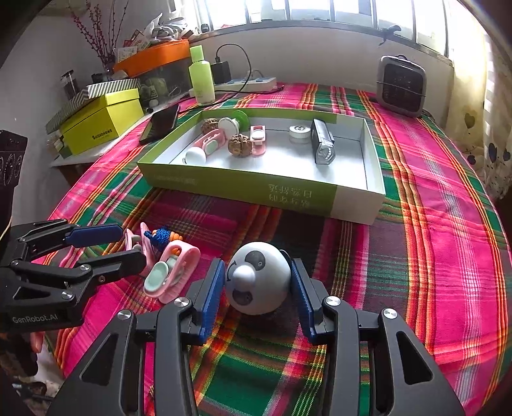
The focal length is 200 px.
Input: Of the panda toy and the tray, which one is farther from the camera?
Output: the tray
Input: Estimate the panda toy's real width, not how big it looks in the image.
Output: 3.8 cm
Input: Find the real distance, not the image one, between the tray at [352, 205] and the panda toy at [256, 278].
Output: 9.0 cm
